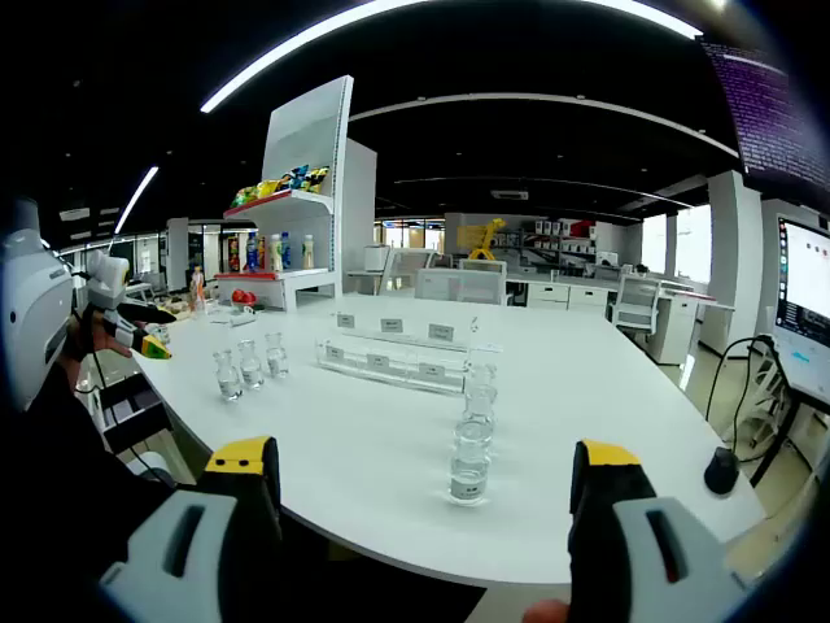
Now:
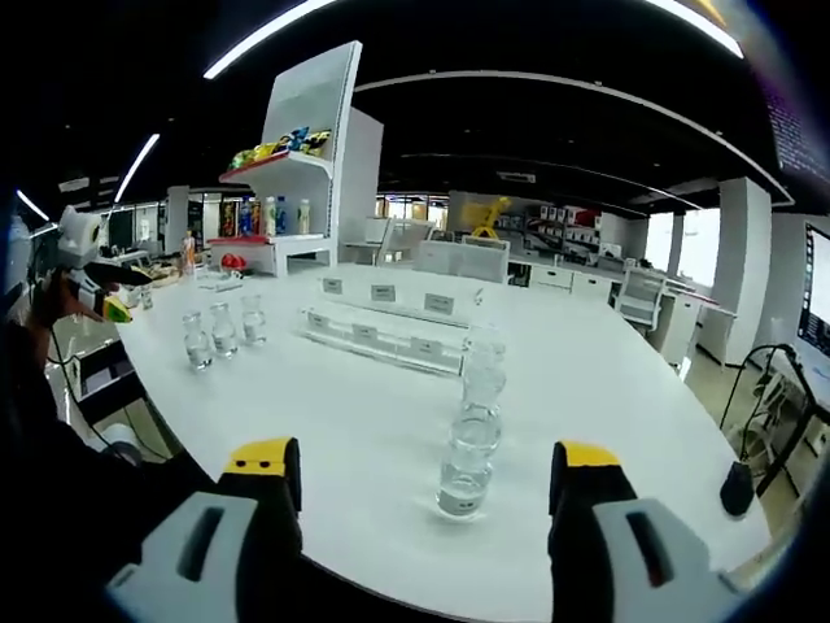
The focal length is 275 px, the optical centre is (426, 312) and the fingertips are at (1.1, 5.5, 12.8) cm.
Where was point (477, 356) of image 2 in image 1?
[477, 375]
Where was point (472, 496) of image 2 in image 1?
[476, 482]
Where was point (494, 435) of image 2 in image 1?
[489, 431]
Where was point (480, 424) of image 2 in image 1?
[479, 426]
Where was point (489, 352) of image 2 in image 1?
[486, 371]
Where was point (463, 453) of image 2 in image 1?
[466, 448]
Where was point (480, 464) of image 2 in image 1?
[479, 455]
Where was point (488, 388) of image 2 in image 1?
[484, 400]
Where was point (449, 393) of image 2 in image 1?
[454, 409]
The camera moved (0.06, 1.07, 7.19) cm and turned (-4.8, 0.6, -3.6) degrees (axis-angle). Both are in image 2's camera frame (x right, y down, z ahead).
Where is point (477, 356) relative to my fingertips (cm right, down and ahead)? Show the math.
Same point in image 1: (477, 375)
Lens distortion: small
Without the rotation = (477, 375) rotated by (4.8, -0.6, 3.6) degrees = (470, 354)
Parallax in x = 470 - 477 = -7 px, too small to triangulate
Depth by eye ~ 32.2 cm
Right of the camera ~ 6.2 cm
Down from the camera ~ 5.2 cm
From the fingertips = (right, down, depth) - fingertips = (6.2, 5.2, 32.2) - (1.1, 5.5, 12.8) = (5.1, -0.3, 19.4) cm
Between the fingers? no
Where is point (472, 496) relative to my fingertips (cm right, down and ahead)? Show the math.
Same point in image 1: (476, 482)
Lens distortion: noticeable, but triangulation still works here
Without the rotation = (476, 482) rotated by (4.8, -0.6, 3.6) degrees = (461, 454)
Parallax in y = 454 - 496 = -42 px
Pixels from centre = 454 - 312 = 142 px
Depth = (focal length * move down - pixels from centre * move ahead) / parallax = (275 * 1.07 - 142 * 7.19) / (-42) = (294.25 - 1020.98) / (-42) = -726.73 / (-42) = 17.3 cm
Right of the camera ~ 3.5 cm
Down from the camera ~ 14.0 cm
From the fingertips = (right, down, depth) - fingertips = (3.5, 14.0, 17.3) - (1.1, 5.5, 12.8) = (2.4, 8.5, 4.5) cm
Between the fingers? no
